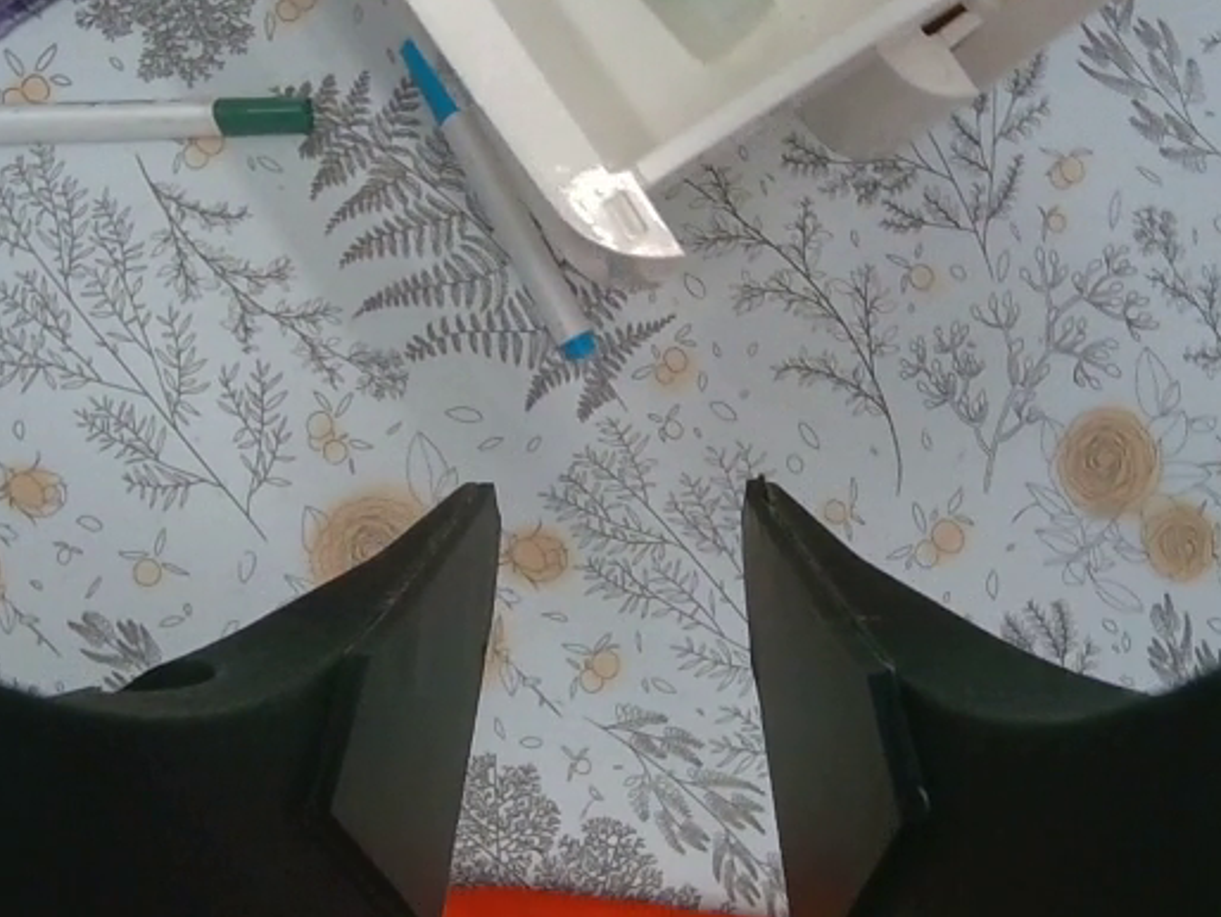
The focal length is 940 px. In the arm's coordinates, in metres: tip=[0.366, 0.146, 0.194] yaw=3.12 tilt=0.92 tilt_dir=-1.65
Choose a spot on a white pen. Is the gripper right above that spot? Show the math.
White pen: pixel (519, 236)
Where the gripper would land: (586, 460)
Gap right in the image ≈ -0.024 m
Gap up in the image ≈ 0.077 m
Image right, in the arm's axes = (cos(yaw), sin(yaw)) = (cos(3.12), sin(3.12)) = (-1.000, 0.022)
Image up, in the arm's axes = (-sin(yaw), cos(yaw)) = (-0.022, -1.000)
Move = gap right × image right + gap up × image up = -0.024 × (-1.000, 0.022) + 0.077 × (-0.022, -1.000) = (0.022, -0.078) m
Target = tip + move = (0.366, 0.146) + (0.022, -0.078) = (0.388, 0.068) m
Distance to move = √(0.022² + (-0.078)²) = 0.081 m
Lined up (within 0.02 m)? 0.081 ≥ 0.02, so no
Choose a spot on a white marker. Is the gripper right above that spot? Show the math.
White marker: pixel (122, 122)
Where the gripper would land: (586, 460)
Gap right in the image ≈ -0.156 m
Gap up in the image ≈ 0.113 m
Image right, in the arm's axes = (cos(yaw), sin(yaw)) = (cos(3.12), sin(3.12)) = (-1.000, 0.022)
Image up, in the arm's axes = (-sin(yaw), cos(yaw)) = (-0.022, -1.000)
Move = gap right × image right + gap up × image up = -0.156 × (-1.000, 0.022) + 0.113 × (-0.022, -1.000) = (0.154, -0.116) m
Target = tip + move = (0.366, 0.146) + (0.154, -0.116) = (0.520, 0.030) m
Distance to move = √(0.154² + (-0.116)²) = 0.193 m
Lined up (within 0.02 m)? 0.193 ≥ 0.02, so no
